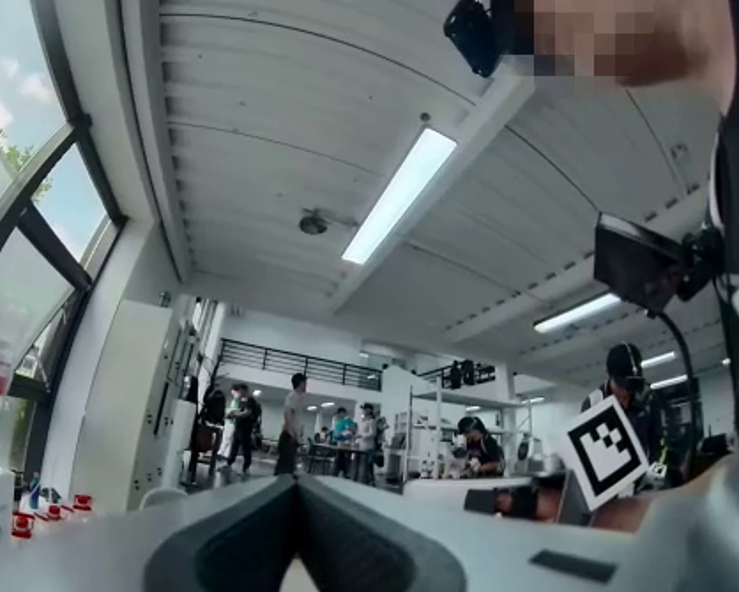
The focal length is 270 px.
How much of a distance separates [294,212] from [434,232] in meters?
1.191

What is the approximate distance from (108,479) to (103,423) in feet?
1.188

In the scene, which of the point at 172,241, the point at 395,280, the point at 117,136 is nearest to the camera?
the point at 117,136

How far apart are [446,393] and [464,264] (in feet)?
5.078

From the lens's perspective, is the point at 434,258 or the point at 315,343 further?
the point at 315,343

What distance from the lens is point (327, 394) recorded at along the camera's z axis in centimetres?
407.3

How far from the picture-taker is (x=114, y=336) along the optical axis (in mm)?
1217

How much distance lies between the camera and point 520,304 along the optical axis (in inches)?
123.88

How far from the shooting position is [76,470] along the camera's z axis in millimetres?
736

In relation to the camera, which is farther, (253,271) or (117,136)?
(253,271)

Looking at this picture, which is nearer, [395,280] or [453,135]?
[453,135]

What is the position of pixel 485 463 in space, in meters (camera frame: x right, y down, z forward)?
(1.220, 1.561, 2.306)

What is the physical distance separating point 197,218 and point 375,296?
214.9 cm

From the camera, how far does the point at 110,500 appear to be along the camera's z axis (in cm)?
77.3

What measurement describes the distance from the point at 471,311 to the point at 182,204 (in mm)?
3494

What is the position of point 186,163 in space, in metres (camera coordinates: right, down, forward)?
(-1.272, -1.060, 1.633)

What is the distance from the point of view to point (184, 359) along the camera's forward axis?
1.924m

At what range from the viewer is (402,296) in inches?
131.12

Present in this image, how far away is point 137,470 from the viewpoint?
0.996 metres

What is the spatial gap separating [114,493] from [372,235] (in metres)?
2.403

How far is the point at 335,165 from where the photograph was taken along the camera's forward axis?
1.817 metres

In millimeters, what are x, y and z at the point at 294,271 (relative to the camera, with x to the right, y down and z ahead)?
(-817, -291, 2903)

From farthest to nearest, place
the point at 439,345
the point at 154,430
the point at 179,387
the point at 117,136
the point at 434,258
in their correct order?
the point at 439,345, the point at 434,258, the point at 179,387, the point at 154,430, the point at 117,136
